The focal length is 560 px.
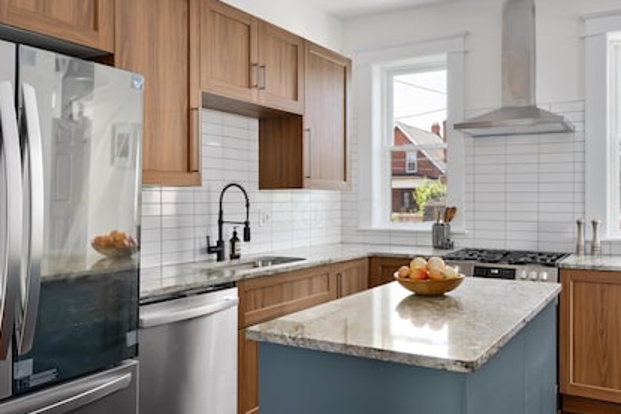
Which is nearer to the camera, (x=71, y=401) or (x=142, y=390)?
(x=71, y=401)

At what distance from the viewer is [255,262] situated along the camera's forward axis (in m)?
3.68

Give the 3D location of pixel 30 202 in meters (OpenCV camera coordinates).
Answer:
(-0.79, -0.01, 1.69)

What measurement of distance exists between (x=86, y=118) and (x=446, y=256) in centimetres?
261

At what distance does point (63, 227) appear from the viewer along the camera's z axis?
1846mm

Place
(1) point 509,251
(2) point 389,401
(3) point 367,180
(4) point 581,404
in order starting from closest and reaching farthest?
(2) point 389,401 → (4) point 581,404 → (1) point 509,251 → (3) point 367,180

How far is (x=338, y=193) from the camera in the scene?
490cm

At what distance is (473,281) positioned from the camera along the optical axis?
2.52 meters

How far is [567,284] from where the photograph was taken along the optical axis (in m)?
3.25

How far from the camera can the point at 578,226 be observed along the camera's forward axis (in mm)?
3704

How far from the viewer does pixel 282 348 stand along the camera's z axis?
1.69 m

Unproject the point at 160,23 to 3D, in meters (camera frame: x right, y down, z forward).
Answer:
(-0.72, -0.89, 2.80)

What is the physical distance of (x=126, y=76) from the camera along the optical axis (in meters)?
2.09

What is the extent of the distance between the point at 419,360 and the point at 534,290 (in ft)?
3.51

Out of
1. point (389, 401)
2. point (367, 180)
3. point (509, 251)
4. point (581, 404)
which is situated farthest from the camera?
point (367, 180)

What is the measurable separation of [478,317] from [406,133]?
3104 mm

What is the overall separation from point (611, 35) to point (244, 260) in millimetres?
2954

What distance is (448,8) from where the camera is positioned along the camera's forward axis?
4361 mm

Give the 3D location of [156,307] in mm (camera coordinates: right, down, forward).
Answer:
(-647, 427, 2448)

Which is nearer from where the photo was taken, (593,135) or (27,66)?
(27,66)

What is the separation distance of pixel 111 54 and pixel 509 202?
293cm

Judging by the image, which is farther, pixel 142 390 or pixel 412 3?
pixel 412 3

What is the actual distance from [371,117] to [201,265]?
2.12 m
